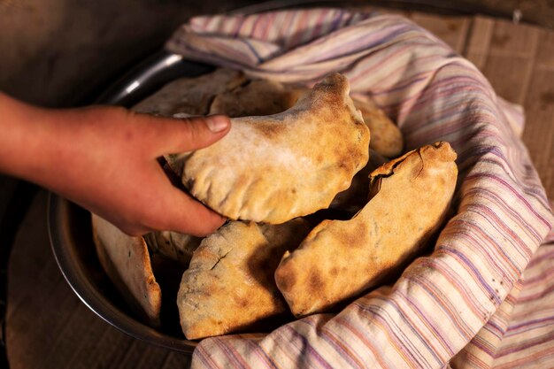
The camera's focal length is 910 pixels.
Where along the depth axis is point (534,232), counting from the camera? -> roughly 80.0 centimetres
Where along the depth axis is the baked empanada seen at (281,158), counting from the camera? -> roughly 73.1 centimetres
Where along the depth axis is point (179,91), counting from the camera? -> roughly 93.2 centimetres
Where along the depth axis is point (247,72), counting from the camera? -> roughly 98.2 centimetres
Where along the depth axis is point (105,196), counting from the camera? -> roughly 68.0 centimetres
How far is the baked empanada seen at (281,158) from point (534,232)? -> roughly 24.2 centimetres
